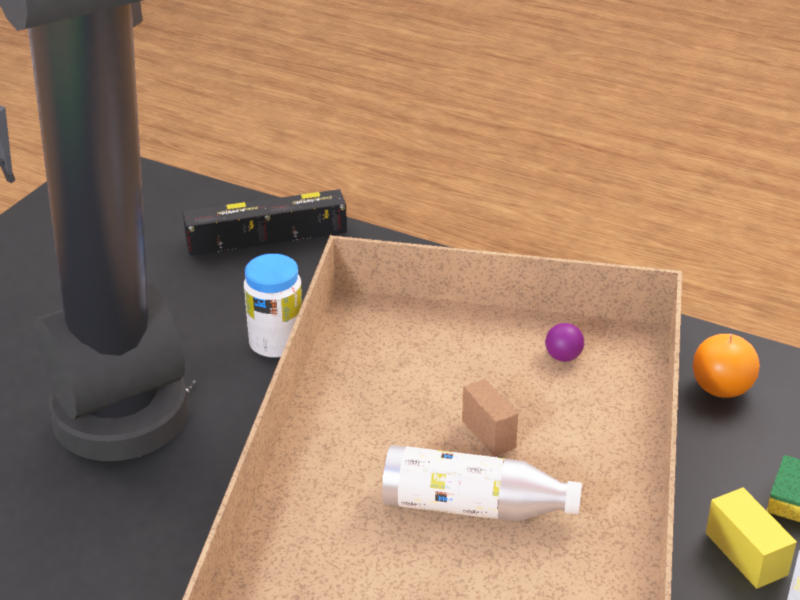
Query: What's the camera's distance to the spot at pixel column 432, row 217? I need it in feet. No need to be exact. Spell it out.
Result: Eleven feet.
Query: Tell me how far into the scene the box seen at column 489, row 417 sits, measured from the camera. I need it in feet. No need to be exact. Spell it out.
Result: Four feet.
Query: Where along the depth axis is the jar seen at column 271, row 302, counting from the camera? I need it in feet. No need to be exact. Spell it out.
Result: Five feet.
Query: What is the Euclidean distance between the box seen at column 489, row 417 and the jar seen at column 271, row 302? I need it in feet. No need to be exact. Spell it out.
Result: One foot.
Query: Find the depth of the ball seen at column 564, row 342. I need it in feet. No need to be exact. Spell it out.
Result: Five feet.
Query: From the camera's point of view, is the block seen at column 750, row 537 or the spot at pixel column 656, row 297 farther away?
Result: The spot at pixel column 656, row 297.
